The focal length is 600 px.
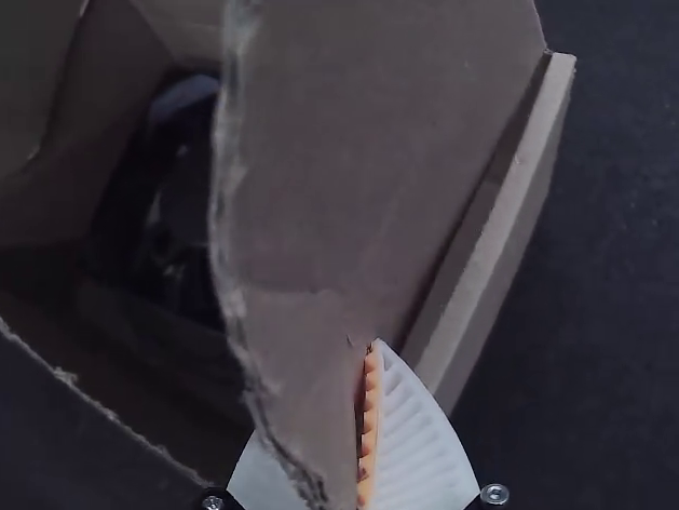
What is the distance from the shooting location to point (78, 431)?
225 millimetres

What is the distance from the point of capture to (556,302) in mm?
200

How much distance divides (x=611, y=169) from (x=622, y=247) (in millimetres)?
33

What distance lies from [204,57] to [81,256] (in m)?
0.100

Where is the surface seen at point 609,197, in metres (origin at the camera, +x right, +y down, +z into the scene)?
(0.104, -0.023, 0.207)

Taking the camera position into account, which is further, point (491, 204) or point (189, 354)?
point (189, 354)

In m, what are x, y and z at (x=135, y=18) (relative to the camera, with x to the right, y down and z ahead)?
(-0.084, -0.098, 0.212)

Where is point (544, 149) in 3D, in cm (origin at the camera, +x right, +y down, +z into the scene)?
(5.1, -2.6, 13.8)

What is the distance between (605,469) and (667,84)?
16.5 centimetres

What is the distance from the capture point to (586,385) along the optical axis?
0.187m

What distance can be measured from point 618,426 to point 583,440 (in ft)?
0.046

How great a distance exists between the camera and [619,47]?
227mm

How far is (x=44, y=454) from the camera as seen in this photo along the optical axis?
226 mm

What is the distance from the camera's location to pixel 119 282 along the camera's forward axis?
0.230 meters

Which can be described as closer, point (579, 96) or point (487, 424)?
point (487, 424)

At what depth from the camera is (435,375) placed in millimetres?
131

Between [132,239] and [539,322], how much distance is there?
0.533 ft

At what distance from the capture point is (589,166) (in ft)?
0.698

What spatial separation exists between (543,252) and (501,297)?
3.2cm

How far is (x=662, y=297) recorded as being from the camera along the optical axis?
19.0 cm

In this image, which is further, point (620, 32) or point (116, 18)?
point (620, 32)

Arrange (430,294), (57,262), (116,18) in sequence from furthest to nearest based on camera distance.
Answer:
(57,262) > (116,18) > (430,294)

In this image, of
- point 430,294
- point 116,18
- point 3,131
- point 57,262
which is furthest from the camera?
point 57,262
